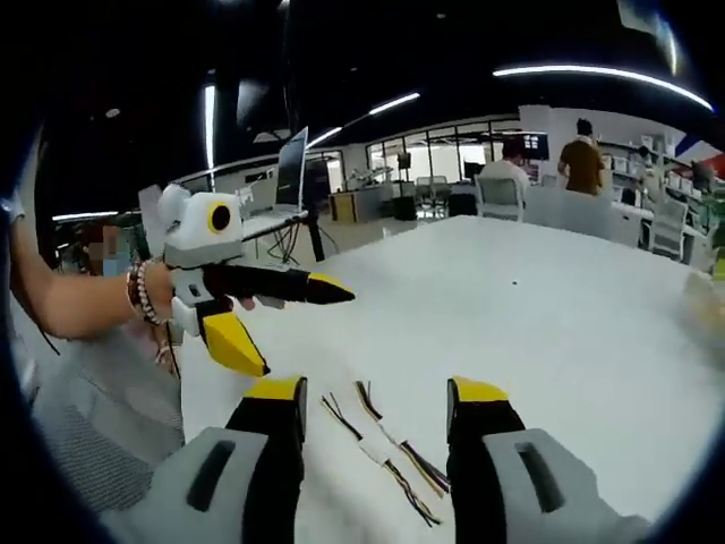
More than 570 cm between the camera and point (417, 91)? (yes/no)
no
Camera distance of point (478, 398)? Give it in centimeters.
It's roughly 7.5 cm from the lens.
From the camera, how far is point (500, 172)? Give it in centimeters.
178.2 cm.
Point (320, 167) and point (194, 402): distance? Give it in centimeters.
Around 636.9 cm, point to point.
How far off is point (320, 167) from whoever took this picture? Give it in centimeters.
Looks like 571.9 cm.
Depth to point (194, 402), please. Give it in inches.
Estimated at 9.0 in.
